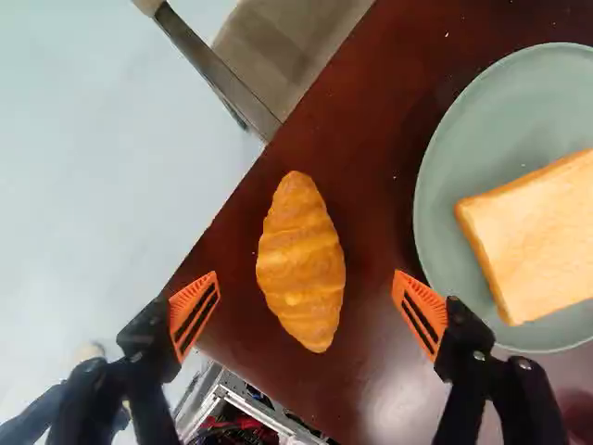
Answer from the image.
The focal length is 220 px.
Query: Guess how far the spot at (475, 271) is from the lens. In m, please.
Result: It's about 0.192 meters away.
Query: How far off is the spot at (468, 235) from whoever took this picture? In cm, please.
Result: Somewhere near 18.2 centimeters.
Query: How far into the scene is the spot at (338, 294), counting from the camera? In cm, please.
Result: Estimated at 16.6 centimeters.
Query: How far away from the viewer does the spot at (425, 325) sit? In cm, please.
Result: The depth is 13.2 centimeters.
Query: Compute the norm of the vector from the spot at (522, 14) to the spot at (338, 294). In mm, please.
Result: That's roughly 283 millimeters.
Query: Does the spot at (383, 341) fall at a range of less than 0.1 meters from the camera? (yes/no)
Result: No
